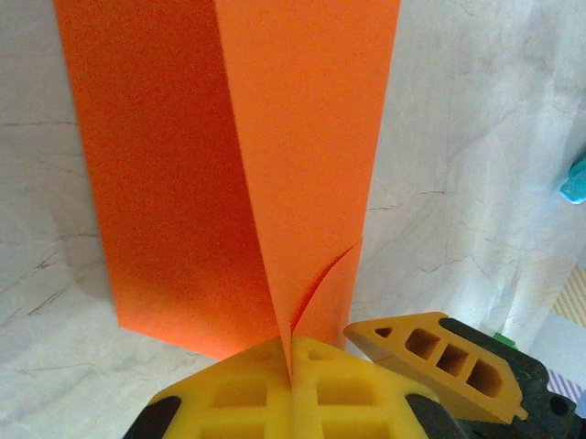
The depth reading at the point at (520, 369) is 0.127 metres.
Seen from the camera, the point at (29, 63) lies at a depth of 0.067 metres.
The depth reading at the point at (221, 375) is 0.071 metres.
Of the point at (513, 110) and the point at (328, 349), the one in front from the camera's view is the point at (328, 349).
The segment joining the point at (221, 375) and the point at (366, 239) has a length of 0.102 metres.
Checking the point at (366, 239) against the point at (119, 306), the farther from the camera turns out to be the point at (366, 239).
